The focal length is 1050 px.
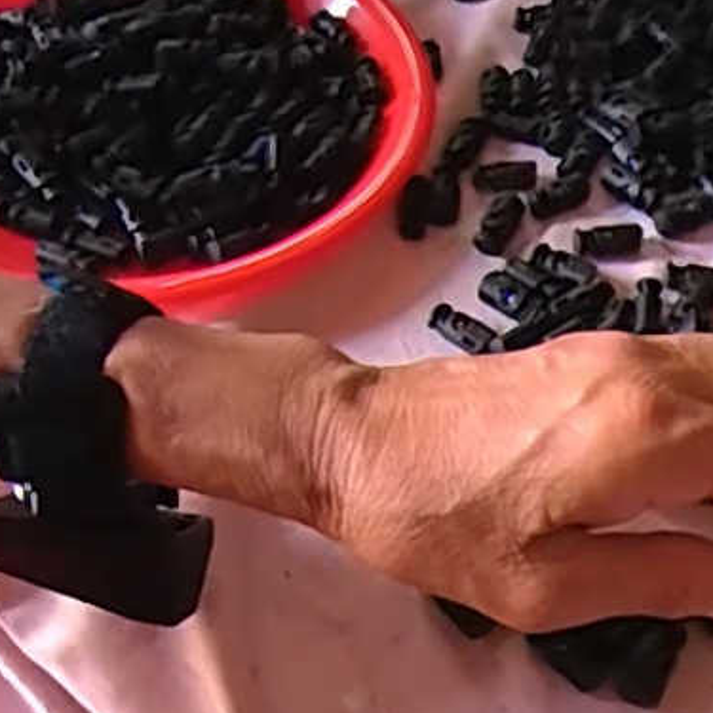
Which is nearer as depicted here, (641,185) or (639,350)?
(639,350)

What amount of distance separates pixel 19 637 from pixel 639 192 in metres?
0.299

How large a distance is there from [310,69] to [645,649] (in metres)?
0.292

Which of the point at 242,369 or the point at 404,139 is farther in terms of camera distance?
the point at 404,139

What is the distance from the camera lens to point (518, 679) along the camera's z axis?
0.324m

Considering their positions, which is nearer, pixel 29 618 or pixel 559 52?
pixel 29 618

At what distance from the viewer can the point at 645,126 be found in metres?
0.457

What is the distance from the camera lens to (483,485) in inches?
9.97

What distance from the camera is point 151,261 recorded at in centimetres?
42.7

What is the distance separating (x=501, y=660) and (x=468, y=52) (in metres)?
0.304

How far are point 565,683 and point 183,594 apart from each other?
12.1cm

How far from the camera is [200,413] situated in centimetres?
26.7

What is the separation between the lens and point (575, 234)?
0.439 meters

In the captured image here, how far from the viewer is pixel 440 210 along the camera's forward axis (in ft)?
1.480

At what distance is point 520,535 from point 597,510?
1.9cm

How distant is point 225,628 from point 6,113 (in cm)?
25.2

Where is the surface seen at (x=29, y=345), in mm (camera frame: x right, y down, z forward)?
(-85, -3, 272)

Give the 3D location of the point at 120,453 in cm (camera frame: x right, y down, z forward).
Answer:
(-6.2, 2.6, 27.7)

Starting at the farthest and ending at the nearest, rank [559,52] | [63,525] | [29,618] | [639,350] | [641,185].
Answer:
1. [559,52]
2. [641,185]
3. [29,618]
4. [63,525]
5. [639,350]

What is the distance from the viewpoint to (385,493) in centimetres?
25.8

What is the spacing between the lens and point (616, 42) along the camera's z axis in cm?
50.1

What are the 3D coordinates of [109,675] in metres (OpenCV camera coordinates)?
(-0.077, 0.100, 0.327)

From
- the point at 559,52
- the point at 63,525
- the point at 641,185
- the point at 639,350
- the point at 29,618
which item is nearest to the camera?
the point at 639,350
